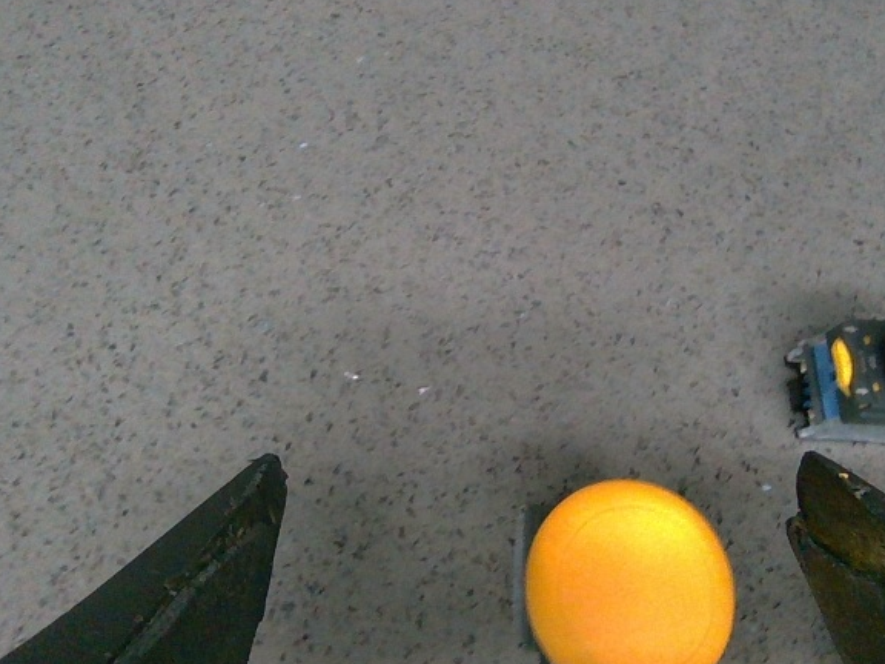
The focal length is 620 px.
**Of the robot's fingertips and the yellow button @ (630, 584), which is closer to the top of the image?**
The robot's fingertips.

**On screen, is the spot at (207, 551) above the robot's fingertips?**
No.

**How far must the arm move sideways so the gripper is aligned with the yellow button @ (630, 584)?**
Right 0.018 metres.

